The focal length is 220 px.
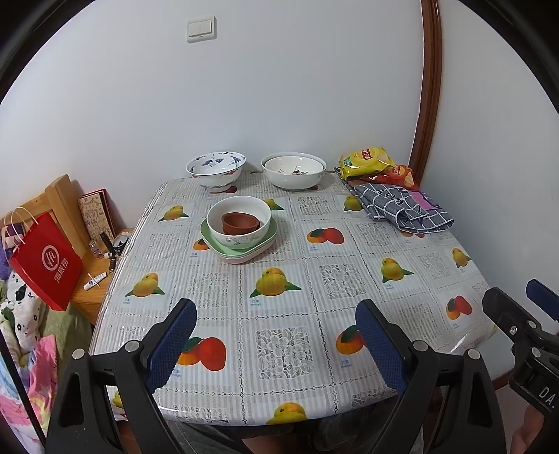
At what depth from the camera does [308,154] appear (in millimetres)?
672

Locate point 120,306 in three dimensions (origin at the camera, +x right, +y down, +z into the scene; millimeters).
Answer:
(-295, 119, 317)

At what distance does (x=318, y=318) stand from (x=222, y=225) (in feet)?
0.811

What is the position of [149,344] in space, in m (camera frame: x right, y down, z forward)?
(-0.052, 0.042, 0.070)

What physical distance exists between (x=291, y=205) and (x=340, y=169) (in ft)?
0.972

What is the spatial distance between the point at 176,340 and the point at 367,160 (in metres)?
0.707

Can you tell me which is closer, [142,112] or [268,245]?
[268,245]

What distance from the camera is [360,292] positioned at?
35.6 cm

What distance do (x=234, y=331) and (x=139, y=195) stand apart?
0.698 m

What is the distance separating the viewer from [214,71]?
486 millimetres

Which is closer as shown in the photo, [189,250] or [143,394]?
[143,394]

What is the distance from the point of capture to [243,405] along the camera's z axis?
8.73 inches

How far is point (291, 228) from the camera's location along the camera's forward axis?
19.13 inches

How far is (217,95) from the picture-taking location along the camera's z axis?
54.0 centimetres

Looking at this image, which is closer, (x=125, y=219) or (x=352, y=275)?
(x=352, y=275)

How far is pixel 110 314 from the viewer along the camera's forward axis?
30.1 centimetres

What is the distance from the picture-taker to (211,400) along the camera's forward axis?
0.735 ft
